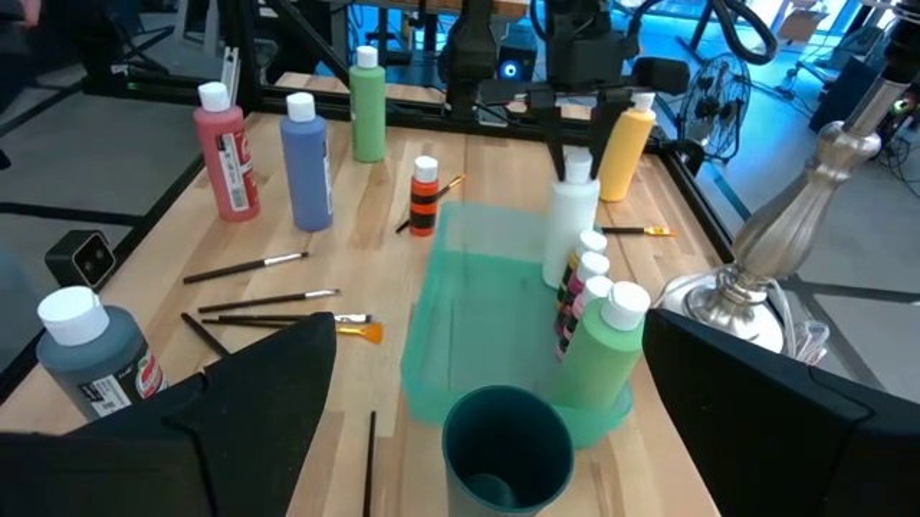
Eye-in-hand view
> Consider two statements: the dark green cup is to the right of the white cap @ (72,310), and the dark green cup is to the left of the white cap @ (72,310). Which statement holds, the first claim or the second claim?
the first claim
> If you set aside whichever of the white cap @ (72,310) and the white bottle @ (572,208) is farther from the camera, is the white cap @ (72,310) what remains?
yes
> If this photo is mirrored horizontally, which side of the white cap @ (72,310) will the dark green cup be on, right or left?
left
> Stretching a string straight from the camera to each, which of the white cap @ (72,310) or the white bottle @ (572,208) needs less string?
the white cap
> Reading the photo as a north-up map, which of the dark green cup or the white bottle @ (572,208) would you reach first when walking in from its northern edge?
the white bottle
